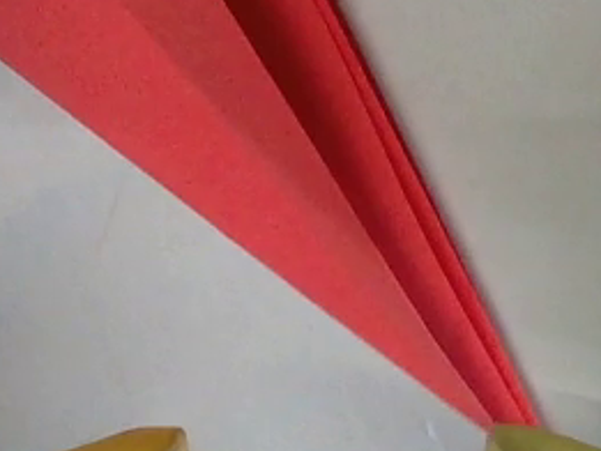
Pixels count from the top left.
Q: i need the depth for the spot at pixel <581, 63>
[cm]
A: 8.4 centimeters.
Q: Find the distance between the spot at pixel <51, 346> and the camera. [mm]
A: 219 millimeters.
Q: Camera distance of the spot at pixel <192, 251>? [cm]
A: 15.2 centimeters.
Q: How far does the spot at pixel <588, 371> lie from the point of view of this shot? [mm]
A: 104 millimeters.
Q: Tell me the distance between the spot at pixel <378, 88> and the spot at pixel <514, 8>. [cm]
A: 2.2 centimeters.
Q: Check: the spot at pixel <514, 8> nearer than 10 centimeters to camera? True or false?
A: True.
